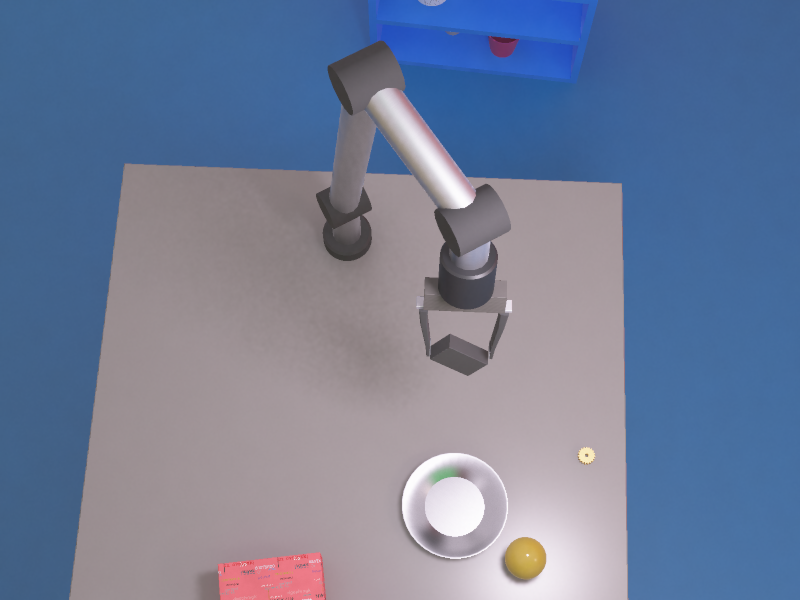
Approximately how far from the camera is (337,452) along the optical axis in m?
2.135

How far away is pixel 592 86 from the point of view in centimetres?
318.8

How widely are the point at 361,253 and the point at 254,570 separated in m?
0.578

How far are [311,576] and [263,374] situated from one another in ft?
1.202

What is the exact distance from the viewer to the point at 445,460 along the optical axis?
6.939ft

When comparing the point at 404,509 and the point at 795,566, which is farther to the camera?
the point at 795,566

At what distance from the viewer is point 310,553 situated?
2.016 meters

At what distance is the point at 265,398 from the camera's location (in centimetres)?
216.6

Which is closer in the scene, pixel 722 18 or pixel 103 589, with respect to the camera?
pixel 103 589

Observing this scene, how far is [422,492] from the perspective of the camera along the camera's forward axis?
6.906 feet

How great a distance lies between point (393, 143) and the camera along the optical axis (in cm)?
152.1

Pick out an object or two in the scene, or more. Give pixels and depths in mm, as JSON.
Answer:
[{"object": "ball", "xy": [525, 558], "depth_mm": 2012}]

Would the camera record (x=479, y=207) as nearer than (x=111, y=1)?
Yes

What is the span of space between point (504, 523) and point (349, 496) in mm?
259

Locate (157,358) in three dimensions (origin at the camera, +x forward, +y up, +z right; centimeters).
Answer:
(219.0, -10.0, -41.6)

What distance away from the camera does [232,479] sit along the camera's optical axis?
6.957ft

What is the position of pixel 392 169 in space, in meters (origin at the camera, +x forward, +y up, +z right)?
(3.114, 0.319, -0.018)

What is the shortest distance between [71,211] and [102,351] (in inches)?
38.42
